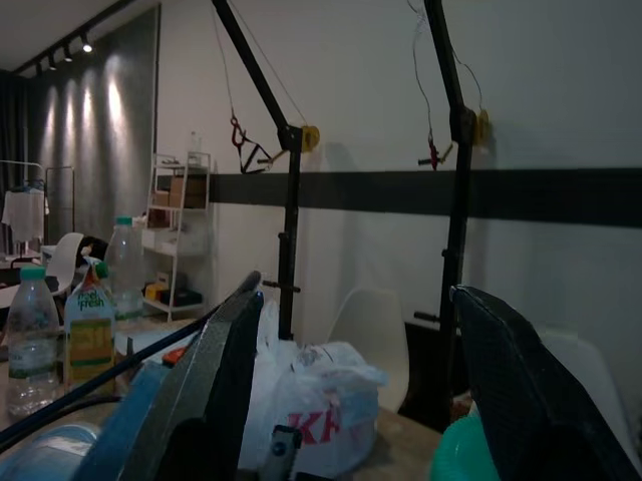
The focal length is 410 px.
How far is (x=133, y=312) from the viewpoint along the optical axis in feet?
2.635

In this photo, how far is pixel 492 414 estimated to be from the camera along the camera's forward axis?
0.084 metres

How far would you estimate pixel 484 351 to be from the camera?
0.091 meters

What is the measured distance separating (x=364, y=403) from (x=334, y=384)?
4.9 centimetres

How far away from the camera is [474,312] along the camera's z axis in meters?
0.097

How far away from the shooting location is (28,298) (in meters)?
0.591

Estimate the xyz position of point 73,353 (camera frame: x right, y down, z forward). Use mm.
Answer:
(-383, 177, 615)

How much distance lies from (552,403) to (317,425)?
439 mm

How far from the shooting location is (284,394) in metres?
0.478

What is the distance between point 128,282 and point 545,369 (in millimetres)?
848

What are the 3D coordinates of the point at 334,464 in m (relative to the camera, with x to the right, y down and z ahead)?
(0.015, 0.260, 0.460)

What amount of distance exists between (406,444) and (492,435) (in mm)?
556

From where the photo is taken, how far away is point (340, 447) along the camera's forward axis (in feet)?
1.545

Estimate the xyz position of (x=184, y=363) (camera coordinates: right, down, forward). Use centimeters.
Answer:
(-2.7, 2.4, 7.8)

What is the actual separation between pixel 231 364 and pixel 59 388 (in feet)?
2.249

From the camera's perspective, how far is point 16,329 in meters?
0.581

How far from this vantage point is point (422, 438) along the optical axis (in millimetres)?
587

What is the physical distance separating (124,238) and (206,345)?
0.827m
